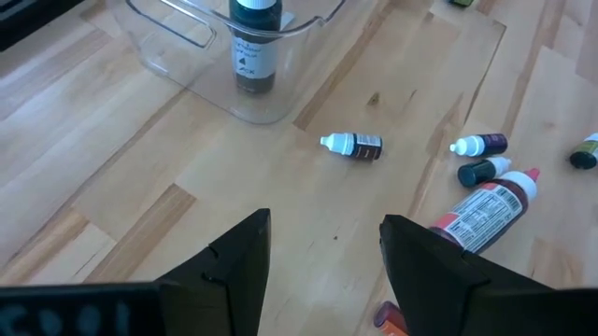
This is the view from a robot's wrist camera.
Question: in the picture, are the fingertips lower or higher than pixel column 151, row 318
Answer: The fingertips are higher in the picture.

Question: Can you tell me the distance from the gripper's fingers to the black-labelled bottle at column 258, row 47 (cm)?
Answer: Looks like 15.7 centimetres.

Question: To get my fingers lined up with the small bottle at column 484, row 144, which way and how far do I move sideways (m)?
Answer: Roughly 0.145 metres right.

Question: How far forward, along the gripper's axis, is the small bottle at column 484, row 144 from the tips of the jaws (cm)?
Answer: 15.3 centimetres forward.

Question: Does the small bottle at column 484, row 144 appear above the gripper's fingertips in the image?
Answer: Yes.

